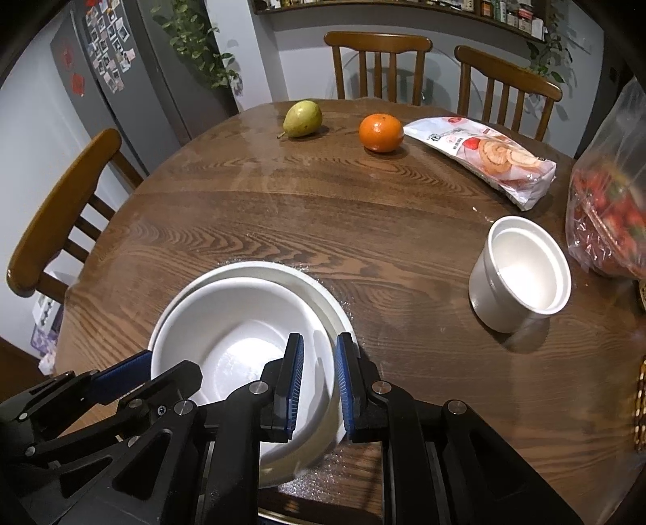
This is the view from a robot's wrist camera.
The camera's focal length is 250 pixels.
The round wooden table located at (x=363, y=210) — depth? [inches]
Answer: 9.8in.
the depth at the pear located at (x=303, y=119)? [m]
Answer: 0.313m.
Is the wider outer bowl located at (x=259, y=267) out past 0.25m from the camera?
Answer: No.
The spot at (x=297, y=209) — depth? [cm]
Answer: 26.1cm.
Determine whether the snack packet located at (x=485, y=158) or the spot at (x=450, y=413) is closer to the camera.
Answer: The spot at (x=450, y=413).
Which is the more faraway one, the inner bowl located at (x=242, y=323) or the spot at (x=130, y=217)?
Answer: The spot at (x=130, y=217).
